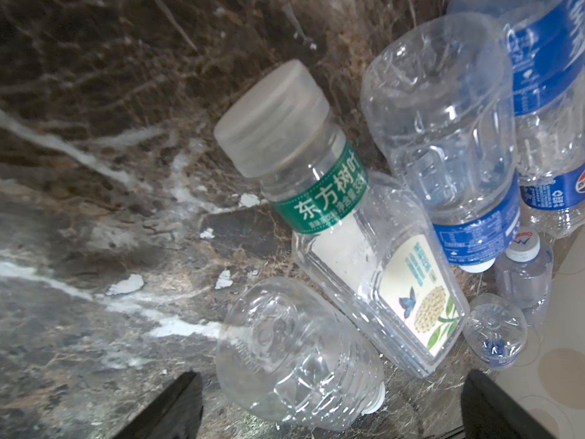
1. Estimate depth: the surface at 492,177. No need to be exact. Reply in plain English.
The depth is 12 cm.
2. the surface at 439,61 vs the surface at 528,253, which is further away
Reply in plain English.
It would be the surface at 528,253.
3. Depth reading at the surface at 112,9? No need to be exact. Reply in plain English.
9 cm, roughly.
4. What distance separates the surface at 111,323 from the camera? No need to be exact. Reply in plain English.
13 cm from the camera.
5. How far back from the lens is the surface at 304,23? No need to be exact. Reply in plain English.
The camera is 12 cm from the surface at 304,23.
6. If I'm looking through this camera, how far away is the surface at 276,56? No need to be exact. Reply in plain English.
About 12 cm from the camera.
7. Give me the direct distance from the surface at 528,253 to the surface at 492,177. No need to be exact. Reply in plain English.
Best guess: 20 cm.
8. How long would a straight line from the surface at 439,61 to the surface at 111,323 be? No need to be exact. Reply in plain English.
approx 17 cm
